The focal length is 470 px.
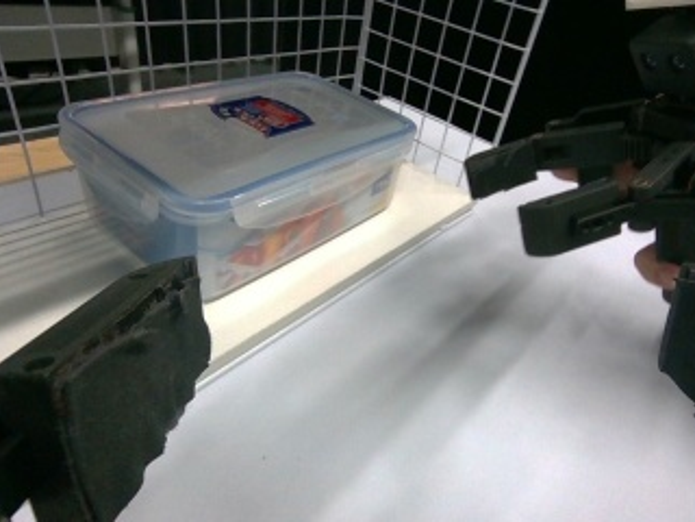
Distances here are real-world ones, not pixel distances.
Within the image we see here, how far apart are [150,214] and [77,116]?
8.0cm

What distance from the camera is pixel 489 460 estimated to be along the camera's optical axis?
0.222 meters

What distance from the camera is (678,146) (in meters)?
0.195

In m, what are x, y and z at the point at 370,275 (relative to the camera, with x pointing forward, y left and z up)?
(0.320, -0.016, -0.010)

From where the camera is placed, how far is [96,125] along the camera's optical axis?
0.852ft

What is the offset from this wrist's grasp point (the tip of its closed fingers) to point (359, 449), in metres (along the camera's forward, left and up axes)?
(0.107, 0.014, -0.080)

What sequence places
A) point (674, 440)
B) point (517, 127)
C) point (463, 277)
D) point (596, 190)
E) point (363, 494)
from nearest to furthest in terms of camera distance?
point (596, 190), point (363, 494), point (674, 440), point (463, 277), point (517, 127)

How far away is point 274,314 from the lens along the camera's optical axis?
26.5cm

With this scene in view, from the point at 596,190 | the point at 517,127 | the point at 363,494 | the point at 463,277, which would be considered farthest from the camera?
the point at 517,127

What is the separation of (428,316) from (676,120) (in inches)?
6.70

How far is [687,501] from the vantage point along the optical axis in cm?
21.6

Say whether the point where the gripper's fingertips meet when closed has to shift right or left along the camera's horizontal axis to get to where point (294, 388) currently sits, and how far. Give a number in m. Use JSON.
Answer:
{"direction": "left", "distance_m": 0.046}

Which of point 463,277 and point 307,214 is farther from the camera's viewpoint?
point 463,277

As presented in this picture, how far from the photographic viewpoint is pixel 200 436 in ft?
0.704

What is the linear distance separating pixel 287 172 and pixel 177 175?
54 millimetres

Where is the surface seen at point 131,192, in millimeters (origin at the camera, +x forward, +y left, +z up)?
(238, 104, 33)

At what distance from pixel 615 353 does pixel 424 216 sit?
0.554 ft

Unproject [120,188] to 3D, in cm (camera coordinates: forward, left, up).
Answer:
(24.4, 11.2, 3.6)

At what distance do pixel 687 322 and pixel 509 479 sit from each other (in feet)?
0.539

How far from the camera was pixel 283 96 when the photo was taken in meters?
0.325

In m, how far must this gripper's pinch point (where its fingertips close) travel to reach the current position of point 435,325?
0.187

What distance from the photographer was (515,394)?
257 millimetres

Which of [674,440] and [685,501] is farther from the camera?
[674,440]

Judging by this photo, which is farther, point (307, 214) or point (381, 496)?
point (307, 214)

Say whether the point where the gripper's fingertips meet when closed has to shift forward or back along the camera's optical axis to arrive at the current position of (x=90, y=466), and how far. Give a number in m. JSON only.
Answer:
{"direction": "back", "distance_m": 0.052}

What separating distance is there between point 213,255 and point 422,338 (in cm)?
12.8

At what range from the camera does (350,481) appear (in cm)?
20.6
